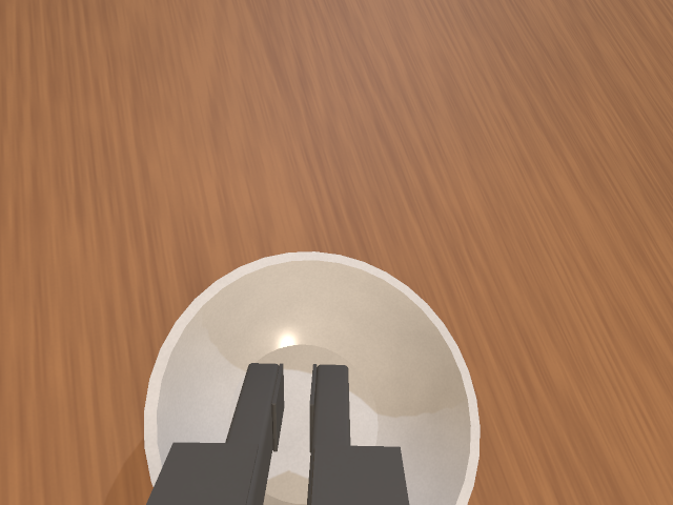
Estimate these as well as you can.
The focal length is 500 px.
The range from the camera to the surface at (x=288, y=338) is 17.0 cm.
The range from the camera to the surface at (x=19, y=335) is 15.3 cm.
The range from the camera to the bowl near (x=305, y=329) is 17.1 cm.
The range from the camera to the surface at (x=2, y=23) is 20.2 cm.
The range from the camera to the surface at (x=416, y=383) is 16.5 cm.
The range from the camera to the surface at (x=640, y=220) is 25.3 cm.
